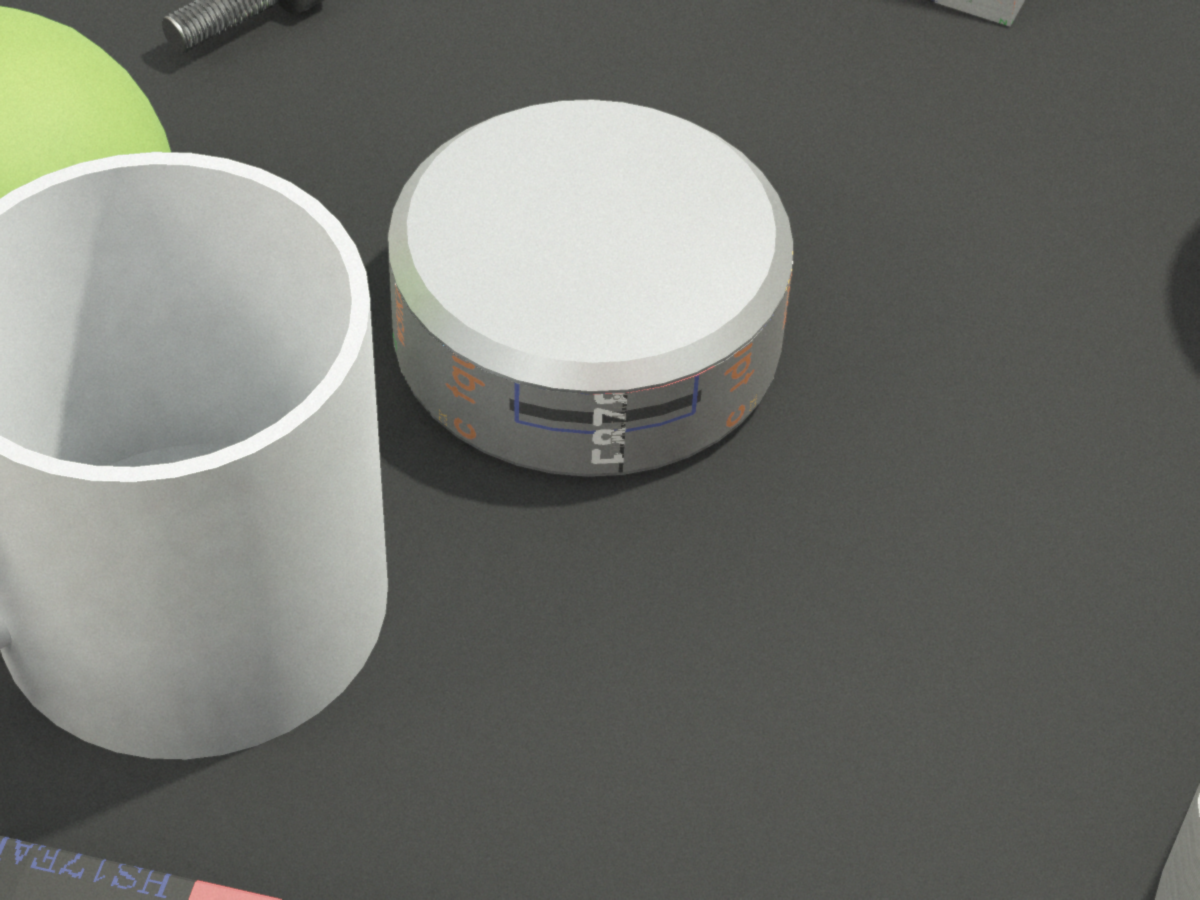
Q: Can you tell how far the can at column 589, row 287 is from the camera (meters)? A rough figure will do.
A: 0.49
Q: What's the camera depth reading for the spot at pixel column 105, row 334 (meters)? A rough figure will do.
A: 0.47
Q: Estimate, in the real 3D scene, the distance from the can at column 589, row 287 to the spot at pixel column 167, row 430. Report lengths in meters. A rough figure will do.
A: 0.09
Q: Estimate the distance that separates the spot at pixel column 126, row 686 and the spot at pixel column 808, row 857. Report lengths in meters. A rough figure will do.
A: 0.13
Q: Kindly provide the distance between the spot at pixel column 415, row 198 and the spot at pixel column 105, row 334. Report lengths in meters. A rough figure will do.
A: 0.07
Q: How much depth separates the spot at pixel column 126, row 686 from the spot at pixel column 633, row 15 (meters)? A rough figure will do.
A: 0.16
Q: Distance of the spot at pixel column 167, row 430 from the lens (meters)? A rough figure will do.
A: 0.49
